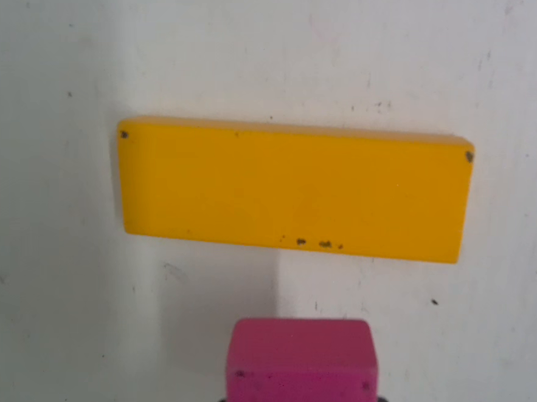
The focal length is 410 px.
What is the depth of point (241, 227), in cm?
10.9
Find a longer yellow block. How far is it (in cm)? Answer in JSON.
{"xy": [306, 188], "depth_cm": 10.4}
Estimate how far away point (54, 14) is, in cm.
11.4
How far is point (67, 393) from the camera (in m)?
0.151
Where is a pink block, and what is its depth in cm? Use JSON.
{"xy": [301, 365], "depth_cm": 7.3}
